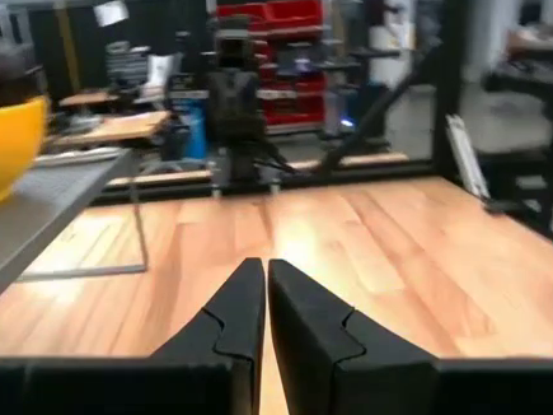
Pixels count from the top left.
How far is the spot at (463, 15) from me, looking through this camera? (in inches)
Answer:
27.0 in
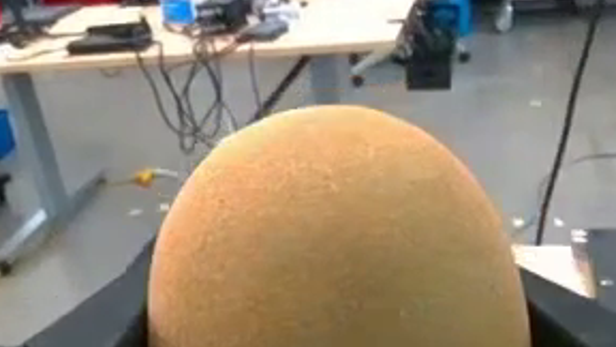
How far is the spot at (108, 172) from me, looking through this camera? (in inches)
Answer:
123.1 in
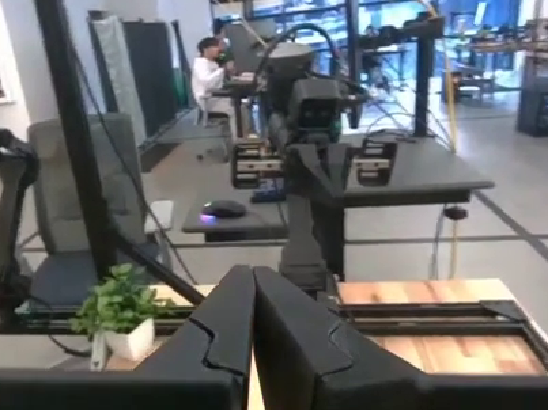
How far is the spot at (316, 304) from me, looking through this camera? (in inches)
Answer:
3.3 in
